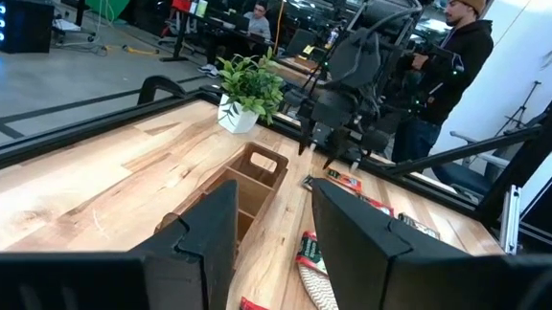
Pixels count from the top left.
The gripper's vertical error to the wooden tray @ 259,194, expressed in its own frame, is 15 cm down.
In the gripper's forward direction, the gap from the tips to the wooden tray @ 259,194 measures 26 cm.
